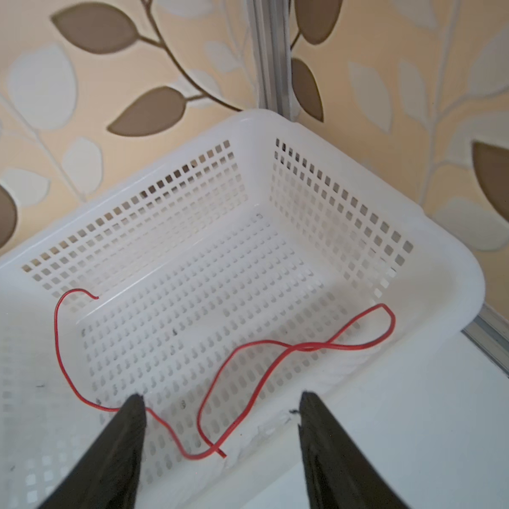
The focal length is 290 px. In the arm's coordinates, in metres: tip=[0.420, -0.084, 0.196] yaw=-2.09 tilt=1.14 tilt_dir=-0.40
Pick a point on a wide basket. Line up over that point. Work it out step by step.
Wide basket: at (252, 239)
Going straight down, the gripper lands at: (273, 450)
Error right in the image ≈ 0.001 m
Error up in the image ≈ 0.195 m
Image right, in the arm's axes = (cos(yaw), sin(yaw)) = (cos(-2.09), sin(-2.09)) = (-0.496, -0.868)
Image up, in the arm's axes = (-sin(yaw), cos(yaw)) = (0.868, -0.496)
Move = error right × image right + error up × image up = 0.001 × (-0.496, -0.868) + 0.195 × (0.868, -0.496) = (0.169, -0.098) m
Goal = tip + move = (0.420, -0.084) + (0.169, -0.098) = (0.589, -0.182) m
Distance to move = √(0.169² + (-0.098)²) = 0.195 m
Lined up before moving (within 0.02 m)? 0.195 ≥ 0.02, so no
